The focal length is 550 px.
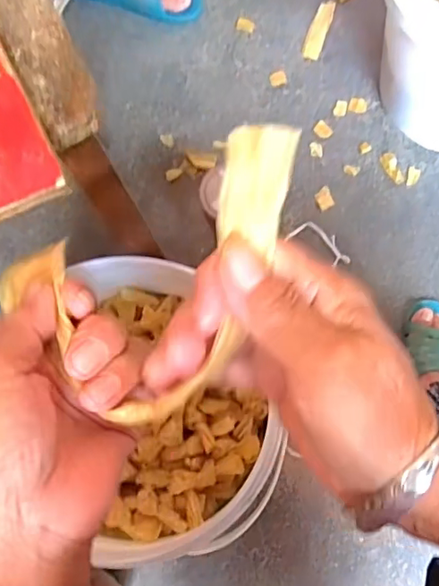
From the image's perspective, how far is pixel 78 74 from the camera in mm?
354

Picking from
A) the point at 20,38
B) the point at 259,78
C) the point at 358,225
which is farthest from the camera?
the point at 259,78

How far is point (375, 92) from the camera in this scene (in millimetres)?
821

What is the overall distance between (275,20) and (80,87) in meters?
0.621

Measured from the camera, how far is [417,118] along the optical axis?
74.3 centimetres

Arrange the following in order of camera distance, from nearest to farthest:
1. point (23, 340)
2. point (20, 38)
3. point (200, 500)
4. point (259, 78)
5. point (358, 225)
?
1. point (23, 340)
2. point (20, 38)
3. point (200, 500)
4. point (358, 225)
5. point (259, 78)

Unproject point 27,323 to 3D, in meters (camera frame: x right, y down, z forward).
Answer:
(-0.077, 0.014, 0.236)

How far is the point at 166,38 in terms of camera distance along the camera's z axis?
0.888 m

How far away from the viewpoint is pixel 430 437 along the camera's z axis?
0.603 feet

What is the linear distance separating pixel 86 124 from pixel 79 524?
0.765 ft

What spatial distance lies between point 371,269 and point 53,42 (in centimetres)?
50.1

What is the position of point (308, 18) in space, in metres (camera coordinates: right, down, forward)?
(0.136, -0.399, 0.874)

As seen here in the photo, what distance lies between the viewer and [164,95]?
86.4cm

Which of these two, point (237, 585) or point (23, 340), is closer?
point (23, 340)

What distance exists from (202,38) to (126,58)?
11.5cm

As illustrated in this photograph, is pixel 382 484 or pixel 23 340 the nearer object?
pixel 382 484

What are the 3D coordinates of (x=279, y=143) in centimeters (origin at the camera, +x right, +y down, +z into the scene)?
(2.1, -5.0, 19.5)

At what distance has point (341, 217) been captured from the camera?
30.25 inches

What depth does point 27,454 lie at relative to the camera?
0.203 meters

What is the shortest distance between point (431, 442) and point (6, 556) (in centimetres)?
15.7

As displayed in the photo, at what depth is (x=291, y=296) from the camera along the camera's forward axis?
199 mm

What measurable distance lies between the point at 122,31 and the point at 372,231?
47.5 cm
